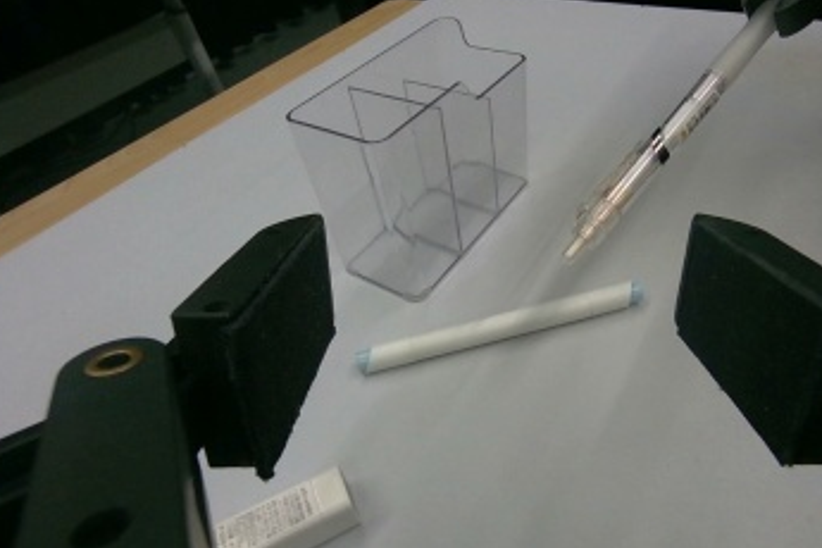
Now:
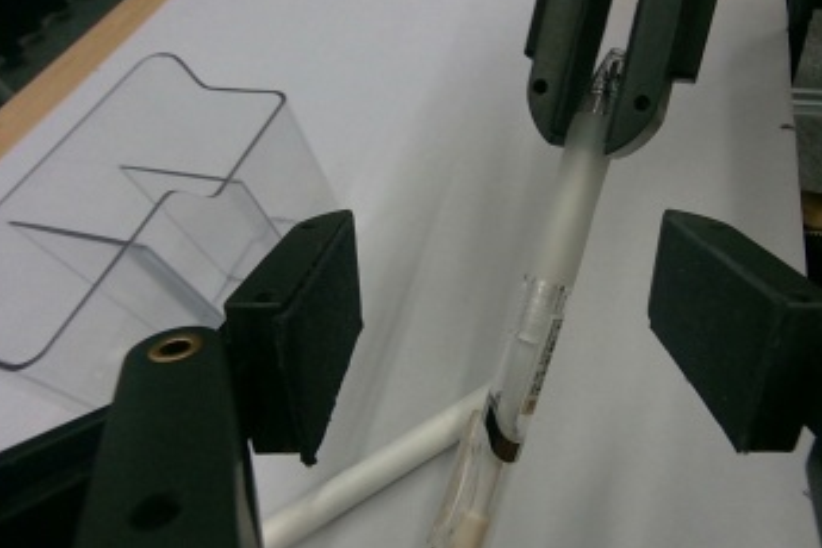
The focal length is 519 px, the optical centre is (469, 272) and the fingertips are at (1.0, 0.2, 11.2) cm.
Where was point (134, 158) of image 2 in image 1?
[415, 78]
